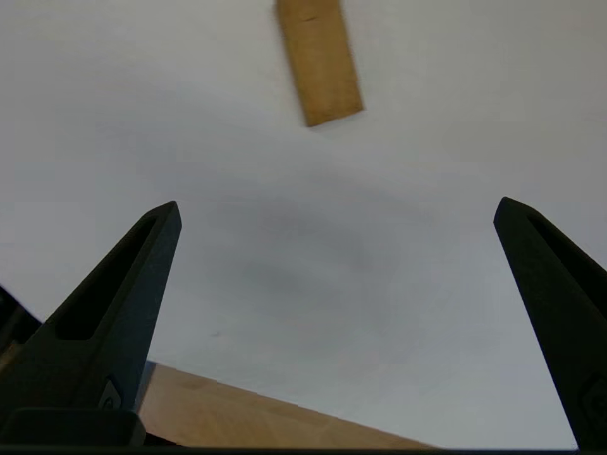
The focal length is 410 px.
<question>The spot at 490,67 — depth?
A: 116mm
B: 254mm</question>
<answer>B</answer>
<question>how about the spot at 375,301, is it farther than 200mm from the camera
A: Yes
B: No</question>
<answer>A</answer>
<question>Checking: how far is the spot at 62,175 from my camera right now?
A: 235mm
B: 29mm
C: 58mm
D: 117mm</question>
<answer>A</answer>
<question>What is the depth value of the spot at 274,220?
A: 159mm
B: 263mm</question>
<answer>B</answer>
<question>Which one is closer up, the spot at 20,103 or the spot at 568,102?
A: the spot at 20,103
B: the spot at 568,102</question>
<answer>A</answer>
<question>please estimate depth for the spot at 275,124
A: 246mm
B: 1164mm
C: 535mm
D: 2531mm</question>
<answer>A</answer>
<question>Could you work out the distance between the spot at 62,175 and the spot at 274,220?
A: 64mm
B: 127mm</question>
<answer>B</answer>
